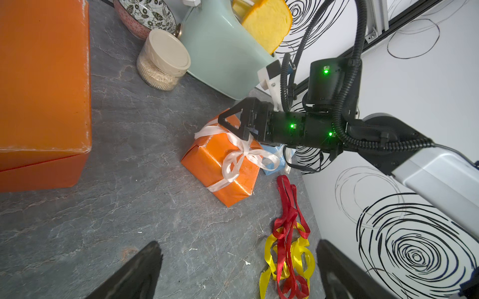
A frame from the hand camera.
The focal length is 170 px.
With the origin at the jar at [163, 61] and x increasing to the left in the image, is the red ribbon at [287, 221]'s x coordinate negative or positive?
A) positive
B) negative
B)
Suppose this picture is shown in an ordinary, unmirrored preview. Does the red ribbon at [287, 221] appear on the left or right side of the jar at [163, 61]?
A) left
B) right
B)
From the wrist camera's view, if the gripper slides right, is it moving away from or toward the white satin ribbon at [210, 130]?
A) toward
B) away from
B)
